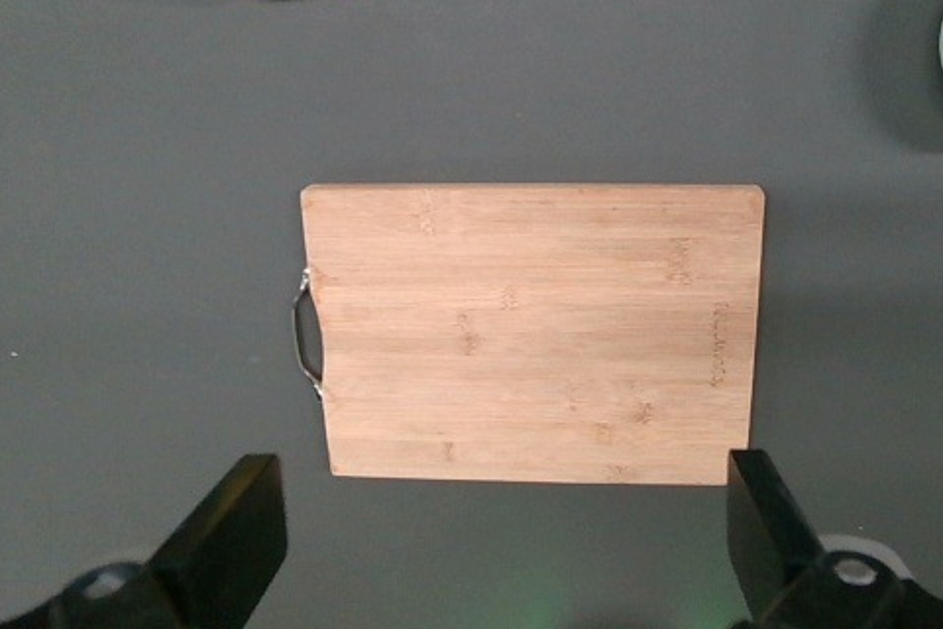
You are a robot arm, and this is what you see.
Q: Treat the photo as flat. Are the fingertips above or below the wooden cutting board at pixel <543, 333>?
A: Below.
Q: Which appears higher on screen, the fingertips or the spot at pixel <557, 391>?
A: The spot at pixel <557, 391>.
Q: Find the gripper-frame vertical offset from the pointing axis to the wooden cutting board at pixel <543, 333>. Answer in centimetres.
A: 6.3 cm down.
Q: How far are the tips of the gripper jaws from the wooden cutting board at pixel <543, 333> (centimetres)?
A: 40.8 cm.
